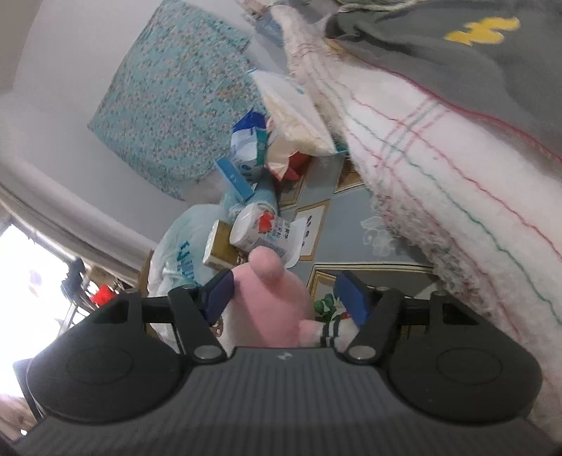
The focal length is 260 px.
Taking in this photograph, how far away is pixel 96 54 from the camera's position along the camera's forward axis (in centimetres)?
134.0

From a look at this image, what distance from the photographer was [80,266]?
1921 millimetres

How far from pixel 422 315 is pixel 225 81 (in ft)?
6.191

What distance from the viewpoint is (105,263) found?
5.166 feet

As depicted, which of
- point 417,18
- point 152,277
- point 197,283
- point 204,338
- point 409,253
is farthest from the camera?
point 152,277

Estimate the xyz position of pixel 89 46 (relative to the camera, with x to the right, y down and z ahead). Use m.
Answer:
(-1.497, -1.293, 1.287)

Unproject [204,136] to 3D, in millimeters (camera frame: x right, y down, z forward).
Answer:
(-586, -577, 1844)

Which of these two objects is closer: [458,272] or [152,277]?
[458,272]

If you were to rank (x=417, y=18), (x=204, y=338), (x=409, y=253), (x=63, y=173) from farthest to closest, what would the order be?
(x=63, y=173), (x=417, y=18), (x=409, y=253), (x=204, y=338)

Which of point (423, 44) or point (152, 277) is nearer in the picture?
point (423, 44)

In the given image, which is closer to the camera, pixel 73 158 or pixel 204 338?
pixel 204 338

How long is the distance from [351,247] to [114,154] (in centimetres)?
230.3

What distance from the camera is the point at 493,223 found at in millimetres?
71

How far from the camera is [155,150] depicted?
1.862 m

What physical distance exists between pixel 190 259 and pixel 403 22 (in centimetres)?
34.5

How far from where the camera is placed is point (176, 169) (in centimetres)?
196.1

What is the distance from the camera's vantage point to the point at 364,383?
0.150ft

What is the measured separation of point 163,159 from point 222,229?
191.6 centimetres

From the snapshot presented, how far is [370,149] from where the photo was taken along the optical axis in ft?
0.534

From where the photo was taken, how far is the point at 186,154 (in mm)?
1901

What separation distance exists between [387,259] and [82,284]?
2803 millimetres

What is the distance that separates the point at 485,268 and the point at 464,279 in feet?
0.062

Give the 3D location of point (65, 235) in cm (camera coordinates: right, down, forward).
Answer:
(-159.7, 15.5, 142.5)
